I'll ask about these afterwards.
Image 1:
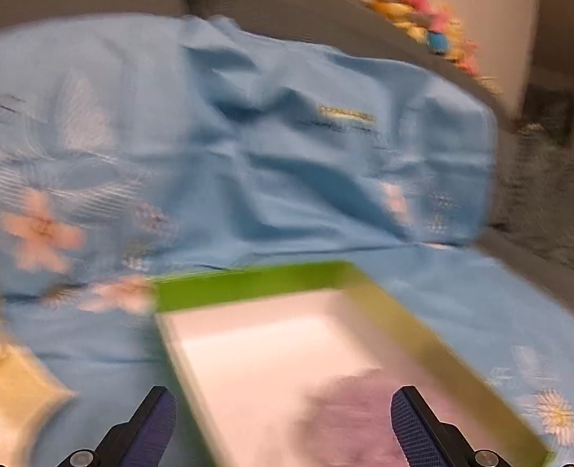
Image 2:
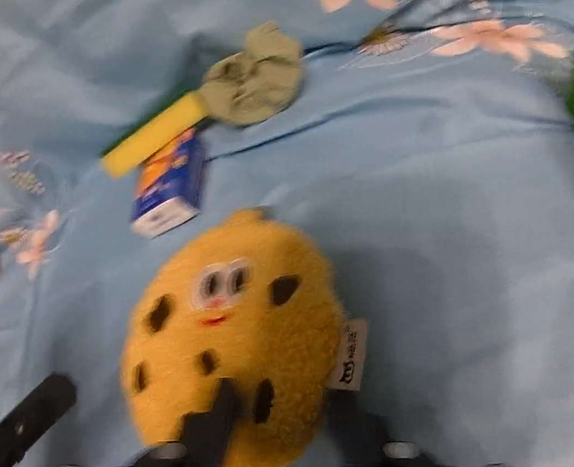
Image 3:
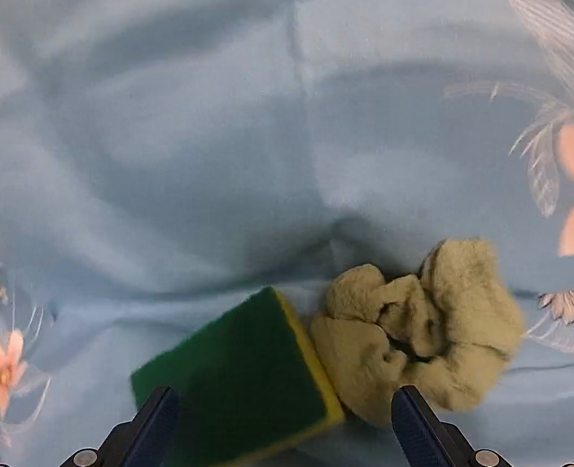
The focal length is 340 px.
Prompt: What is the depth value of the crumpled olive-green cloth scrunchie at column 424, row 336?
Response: approximately 131 mm

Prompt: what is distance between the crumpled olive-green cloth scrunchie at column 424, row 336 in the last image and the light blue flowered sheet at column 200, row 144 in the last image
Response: approximately 125 mm

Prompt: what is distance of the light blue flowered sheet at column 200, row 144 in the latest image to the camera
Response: approximately 137 mm

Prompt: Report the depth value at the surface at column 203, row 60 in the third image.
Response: approximately 119 mm

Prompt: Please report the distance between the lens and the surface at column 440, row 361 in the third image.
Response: approximately 122 mm

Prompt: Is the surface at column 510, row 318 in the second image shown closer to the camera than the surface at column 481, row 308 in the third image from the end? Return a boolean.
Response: true

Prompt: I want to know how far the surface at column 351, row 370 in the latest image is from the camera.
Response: approximately 130 mm

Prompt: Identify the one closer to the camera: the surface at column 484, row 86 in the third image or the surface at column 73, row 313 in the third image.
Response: the surface at column 484, row 86 in the third image

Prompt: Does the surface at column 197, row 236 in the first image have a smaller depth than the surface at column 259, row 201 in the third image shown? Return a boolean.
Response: false

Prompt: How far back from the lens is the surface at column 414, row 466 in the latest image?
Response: approximately 77 mm

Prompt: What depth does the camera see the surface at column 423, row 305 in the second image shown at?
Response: approximately 135 mm

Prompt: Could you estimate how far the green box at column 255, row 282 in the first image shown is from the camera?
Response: approximately 300 mm

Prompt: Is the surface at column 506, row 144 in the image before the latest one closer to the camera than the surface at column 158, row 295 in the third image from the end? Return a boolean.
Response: true

